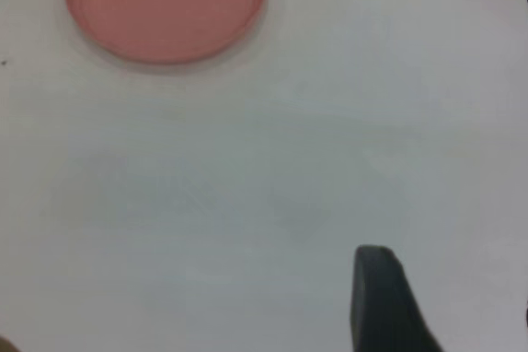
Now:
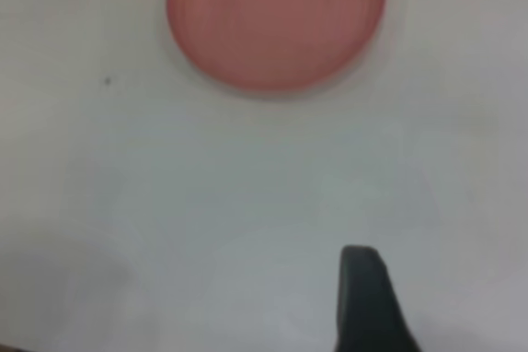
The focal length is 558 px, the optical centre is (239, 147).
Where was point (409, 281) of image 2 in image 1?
[304, 214]
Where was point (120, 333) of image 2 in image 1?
[12, 290]
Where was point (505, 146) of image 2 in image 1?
[376, 99]
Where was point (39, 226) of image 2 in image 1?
out of view
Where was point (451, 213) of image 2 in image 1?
[336, 155]
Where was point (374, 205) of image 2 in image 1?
[268, 153]
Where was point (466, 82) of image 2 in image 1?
[340, 52]
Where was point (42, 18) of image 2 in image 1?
out of view
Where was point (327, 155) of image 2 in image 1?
[222, 114]
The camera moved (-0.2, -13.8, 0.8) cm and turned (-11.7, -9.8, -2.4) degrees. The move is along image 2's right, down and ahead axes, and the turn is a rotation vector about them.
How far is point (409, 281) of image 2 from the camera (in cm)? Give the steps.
Match in image 1: (304, 214)
Lens distortion: small
With the camera's turn undone = (304, 214) rotated by (11.7, 9.8, 2.4) degrees = (403, 105)
Disparity in y = 105 - 281 = -176 px
Pixels from centre = 105 - 147 = -42 px
Depth = (focal length × move down - pixels from centre × move ahead) / disparity = (558 × (-13.8) - (-42) × 0.8) / (-176) = (-7700.4 - (-33.6)) / (-176) = -7666.8 / (-176) = 43.6 cm
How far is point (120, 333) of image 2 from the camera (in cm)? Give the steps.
Match in image 1: (12, 290)
Lens distortion: small
With the camera's turn undone = (12, 290) rotated by (11.7, 9.8, 2.4) degrees = (119, 162)
Disparity in y = 162 - 333 = -171 px
Pixels from centre = 162 - 147 = 15 px
Depth = (focal length × move down - pixels from centre × move ahead) / disparity = (558 × (-13.8) - 15 × 0.8) / (-171) = (-7700.4 - 12) / (-171) = -7712.4 / (-171) = 45.1 cm
